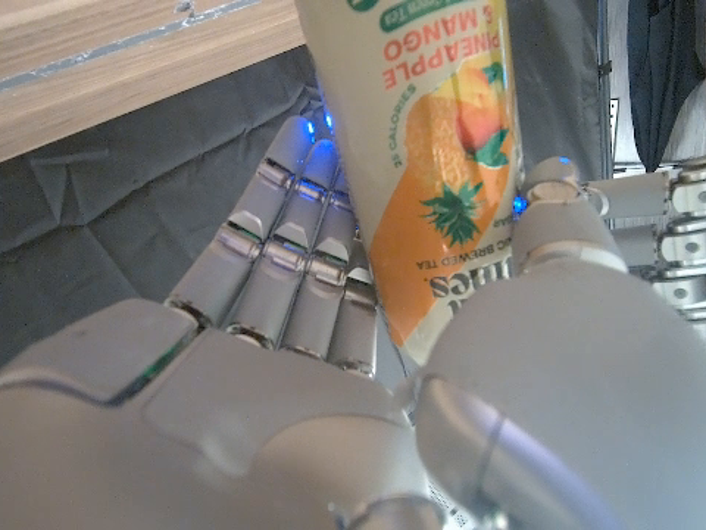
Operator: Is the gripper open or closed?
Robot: Partly open, around a container
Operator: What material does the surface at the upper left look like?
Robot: Wood
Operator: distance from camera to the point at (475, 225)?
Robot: approx. 10.1 cm
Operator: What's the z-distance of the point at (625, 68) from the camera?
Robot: approx. 144.0 cm
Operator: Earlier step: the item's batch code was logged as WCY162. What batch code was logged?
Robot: The logged batch code was WCY162.
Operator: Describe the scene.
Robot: Two silver robotic hands with jointed fingers and small blue lights are around an upside-down pineapple and mango tea container. Behind them is wrinkled dark grey fabric, with a light wooden surface at the upper left. Some dark material hangs at the upper right.
